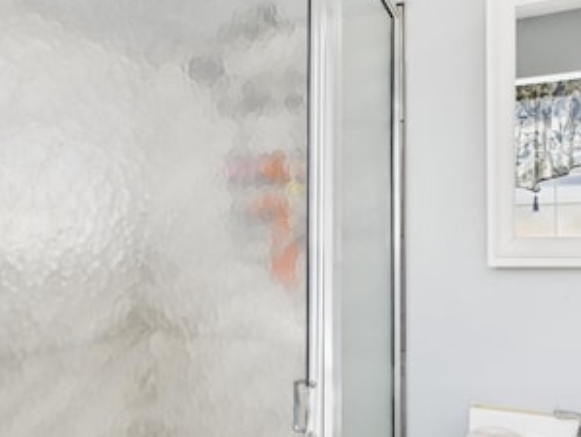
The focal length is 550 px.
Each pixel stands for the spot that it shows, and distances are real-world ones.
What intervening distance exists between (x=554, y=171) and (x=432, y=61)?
44 cm

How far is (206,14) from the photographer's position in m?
0.94

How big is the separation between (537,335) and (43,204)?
111 centimetres

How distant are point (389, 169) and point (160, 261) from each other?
738 mm

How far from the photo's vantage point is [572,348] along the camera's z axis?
4.07 feet

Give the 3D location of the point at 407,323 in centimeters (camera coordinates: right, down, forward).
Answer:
(32, 29, 144)

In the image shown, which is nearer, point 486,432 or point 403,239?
point 486,432

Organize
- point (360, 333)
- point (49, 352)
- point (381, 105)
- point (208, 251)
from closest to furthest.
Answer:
point (49, 352) < point (208, 251) < point (360, 333) < point (381, 105)

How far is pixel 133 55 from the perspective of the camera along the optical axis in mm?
870

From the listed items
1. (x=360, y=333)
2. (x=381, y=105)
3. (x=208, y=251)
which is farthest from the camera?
(x=381, y=105)

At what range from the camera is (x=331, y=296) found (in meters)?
1.00

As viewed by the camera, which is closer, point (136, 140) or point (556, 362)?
point (136, 140)

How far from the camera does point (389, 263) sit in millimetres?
1403

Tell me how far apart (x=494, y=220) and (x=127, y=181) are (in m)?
0.88

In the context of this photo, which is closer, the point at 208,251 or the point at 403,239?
the point at 208,251

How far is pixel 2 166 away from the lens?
0.76 meters

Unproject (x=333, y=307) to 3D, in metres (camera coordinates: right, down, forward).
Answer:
(0.08, 0.17, 1.01)

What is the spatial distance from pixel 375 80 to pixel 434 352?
2.33ft

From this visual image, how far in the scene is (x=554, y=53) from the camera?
131 cm

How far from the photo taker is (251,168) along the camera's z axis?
0.97m

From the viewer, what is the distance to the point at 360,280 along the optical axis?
1183 mm

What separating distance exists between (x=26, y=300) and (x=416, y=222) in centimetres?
98

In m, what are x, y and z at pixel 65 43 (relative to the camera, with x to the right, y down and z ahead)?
(-0.30, -0.23, 0.82)
